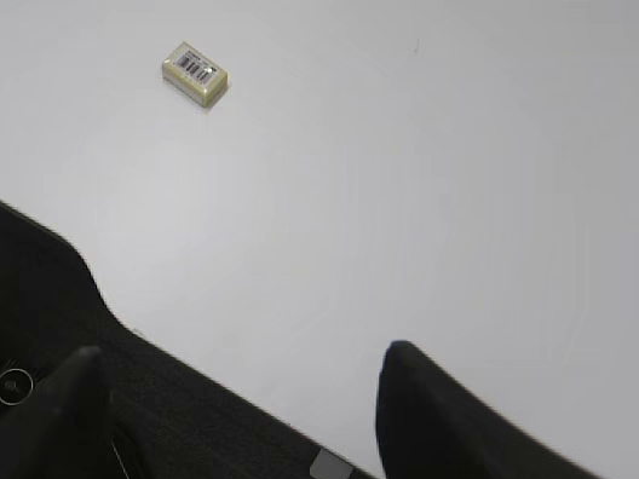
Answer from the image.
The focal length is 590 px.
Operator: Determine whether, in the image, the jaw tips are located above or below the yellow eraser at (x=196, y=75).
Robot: below
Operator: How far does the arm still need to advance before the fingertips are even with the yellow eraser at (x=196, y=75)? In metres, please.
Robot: 0.243 m
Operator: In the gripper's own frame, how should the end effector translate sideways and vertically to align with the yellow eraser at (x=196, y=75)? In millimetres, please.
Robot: 24 mm left; 34 mm up
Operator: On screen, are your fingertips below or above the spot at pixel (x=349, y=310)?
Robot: below
